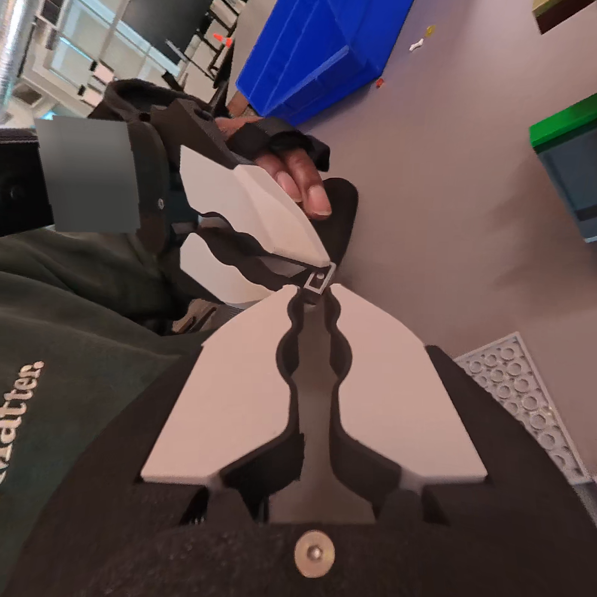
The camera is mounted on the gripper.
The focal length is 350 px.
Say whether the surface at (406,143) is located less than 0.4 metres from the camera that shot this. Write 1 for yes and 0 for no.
1
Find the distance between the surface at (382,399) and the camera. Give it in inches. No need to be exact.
3 inches
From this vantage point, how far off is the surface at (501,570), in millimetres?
45 millimetres
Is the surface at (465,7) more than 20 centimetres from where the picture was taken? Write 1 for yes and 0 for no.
1
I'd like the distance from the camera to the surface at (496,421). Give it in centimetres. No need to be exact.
7 centimetres
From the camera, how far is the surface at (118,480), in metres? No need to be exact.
0.06 metres
